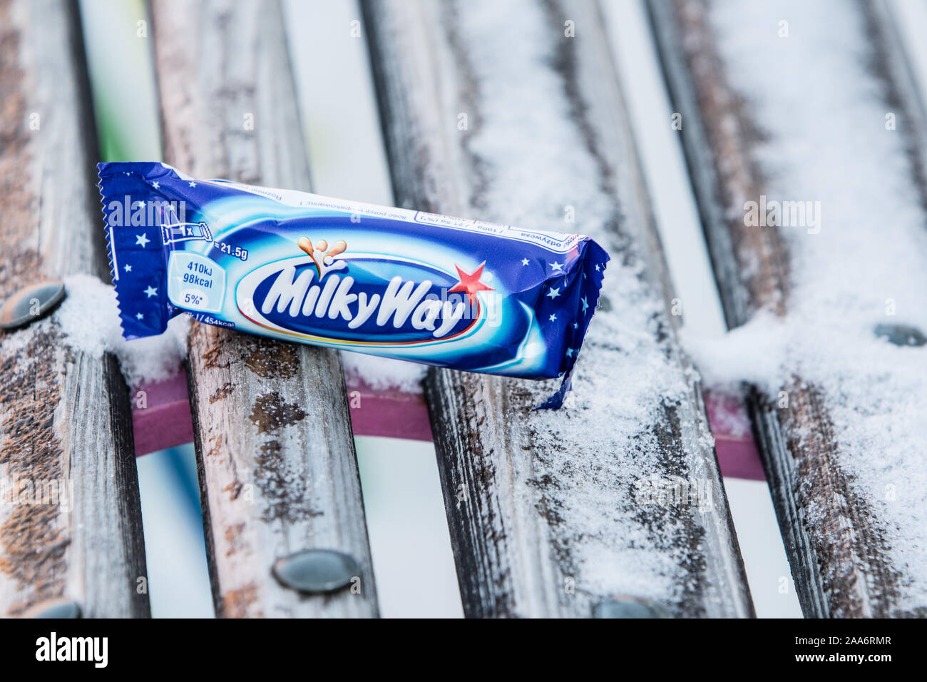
Query: Distance of point x=68, y=493 from the lens? Roughly is fine.
Result: 31 cm.
Query: Give me the depth of point x=79, y=225. Roughly is fine.
Result: Roughly 36 cm.
Query: Out of the candy bar wrapper @ x=348, y=274 and point x=83, y=170, which is closer in?
Result: It looks like the candy bar wrapper @ x=348, y=274 is nearer.
Query: If I'm looking through this camera, how far away is the metal bolt head @ x=316, y=571? Roughly is fine.
Result: The camera is 30 cm from the metal bolt head @ x=316, y=571.
Query: Guess how far point x=622, y=404 is from the lens. Roughly is fine.
Result: 33 cm from the camera.
Query: Determine the distance from the metal bolt head @ x=316, y=571 to the candy bar wrapper @ x=348, y=274. Roughly is fine.
Result: Best guess: 7 cm.
